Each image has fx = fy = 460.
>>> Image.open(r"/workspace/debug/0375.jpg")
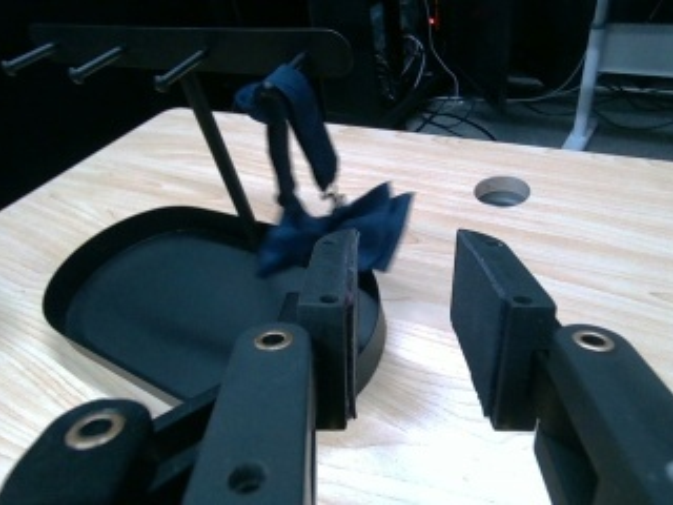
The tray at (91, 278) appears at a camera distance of 43.4 cm.
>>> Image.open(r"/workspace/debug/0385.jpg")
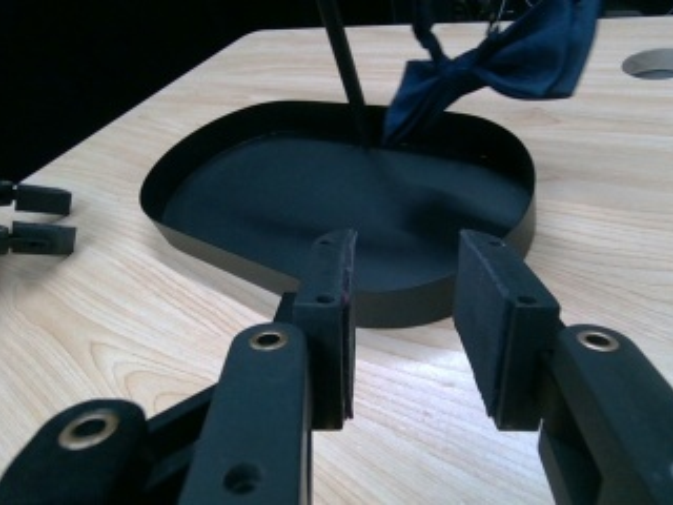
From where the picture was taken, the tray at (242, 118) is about 40.6 cm away.
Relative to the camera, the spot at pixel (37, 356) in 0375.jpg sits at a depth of 37.6 cm.
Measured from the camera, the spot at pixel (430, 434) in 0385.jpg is 18.4 cm away.
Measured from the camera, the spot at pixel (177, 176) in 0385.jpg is 39.5 cm away.
